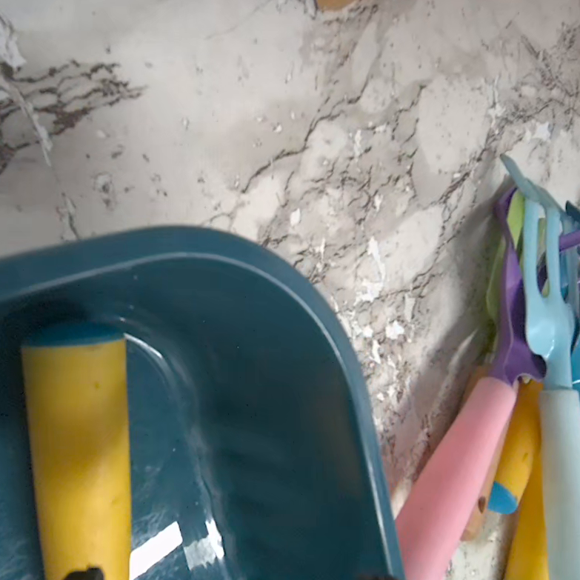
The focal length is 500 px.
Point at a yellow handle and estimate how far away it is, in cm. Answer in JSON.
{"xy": [75, 364], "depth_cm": 11.5}
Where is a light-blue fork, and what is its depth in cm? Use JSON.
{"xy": [570, 487], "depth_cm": 24.9}
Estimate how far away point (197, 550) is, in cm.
16.5
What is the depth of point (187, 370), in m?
0.156
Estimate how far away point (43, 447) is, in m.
0.121
